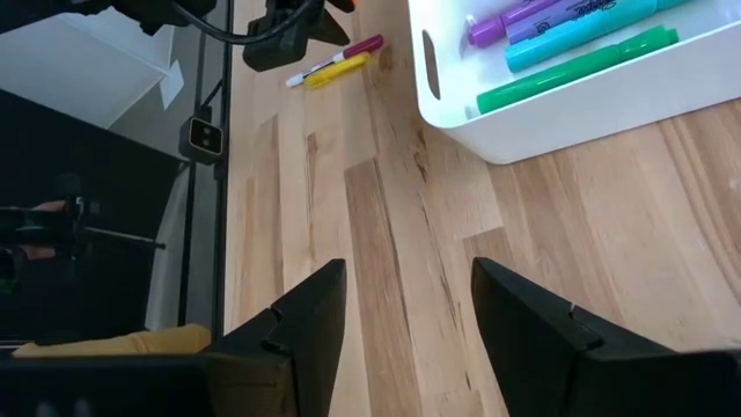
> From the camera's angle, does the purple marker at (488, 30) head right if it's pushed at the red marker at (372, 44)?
no
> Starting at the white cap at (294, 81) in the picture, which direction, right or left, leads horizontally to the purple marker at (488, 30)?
right
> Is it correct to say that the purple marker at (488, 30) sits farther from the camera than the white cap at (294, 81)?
no
